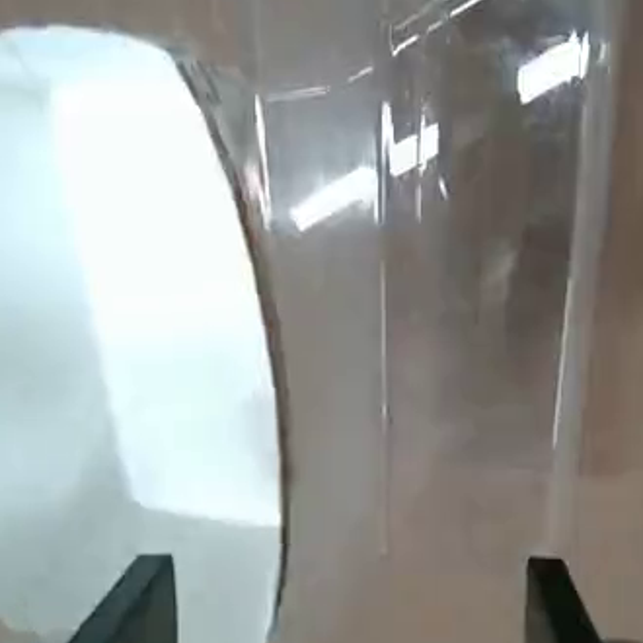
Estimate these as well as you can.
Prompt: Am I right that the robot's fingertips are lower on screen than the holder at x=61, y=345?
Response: Yes.

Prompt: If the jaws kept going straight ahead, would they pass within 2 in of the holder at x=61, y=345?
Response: No

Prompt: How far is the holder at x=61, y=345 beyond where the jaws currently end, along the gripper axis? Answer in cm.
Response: The approach-axis offset between the TCP and the holder at x=61, y=345 is 7.7 cm.

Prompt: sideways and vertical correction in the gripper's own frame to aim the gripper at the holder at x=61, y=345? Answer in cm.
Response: To center the holder at x=61, y=345 on the tool axis, the gripper moves 9.4 cm to the left and 3.8 cm up.

